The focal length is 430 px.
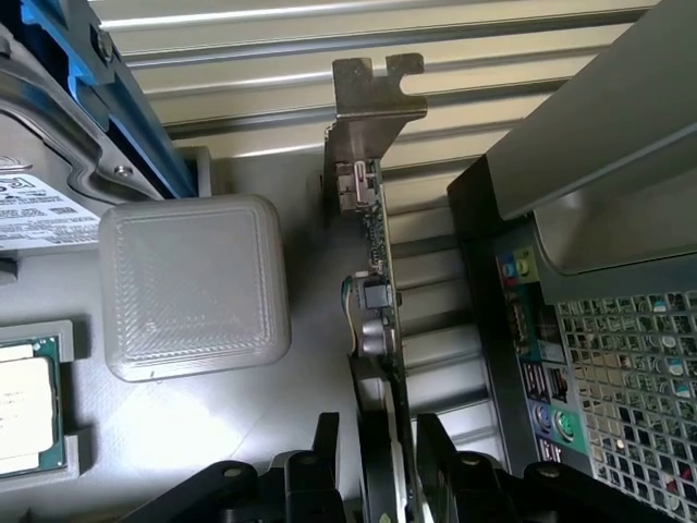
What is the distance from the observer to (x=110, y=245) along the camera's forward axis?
66 millimetres

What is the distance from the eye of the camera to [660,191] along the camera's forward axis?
0.395ft

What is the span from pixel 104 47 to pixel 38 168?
36mm

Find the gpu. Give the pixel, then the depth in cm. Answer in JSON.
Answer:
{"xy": [376, 284], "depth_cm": 13.5}

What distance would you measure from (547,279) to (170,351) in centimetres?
15.3

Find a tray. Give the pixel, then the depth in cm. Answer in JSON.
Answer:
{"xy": [72, 453], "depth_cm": 17.3}

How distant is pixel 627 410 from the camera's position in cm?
14.2

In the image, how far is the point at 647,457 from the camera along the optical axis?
0.451 ft

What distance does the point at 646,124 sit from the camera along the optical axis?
10.2cm

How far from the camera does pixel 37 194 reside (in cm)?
11.8

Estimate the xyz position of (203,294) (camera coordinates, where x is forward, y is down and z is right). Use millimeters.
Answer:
(66, 4, -22)

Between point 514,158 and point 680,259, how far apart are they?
6.5cm

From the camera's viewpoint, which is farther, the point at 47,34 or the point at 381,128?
the point at 381,128

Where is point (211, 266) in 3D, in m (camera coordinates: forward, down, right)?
(0.067, 0.000, -0.021)

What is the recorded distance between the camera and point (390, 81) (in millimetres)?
87

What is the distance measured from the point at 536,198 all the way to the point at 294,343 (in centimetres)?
12.2

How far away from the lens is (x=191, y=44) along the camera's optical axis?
0.736 ft

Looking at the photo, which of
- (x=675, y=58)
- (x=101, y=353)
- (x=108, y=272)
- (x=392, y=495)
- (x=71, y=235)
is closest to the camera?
(x=108, y=272)

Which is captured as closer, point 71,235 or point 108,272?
point 108,272
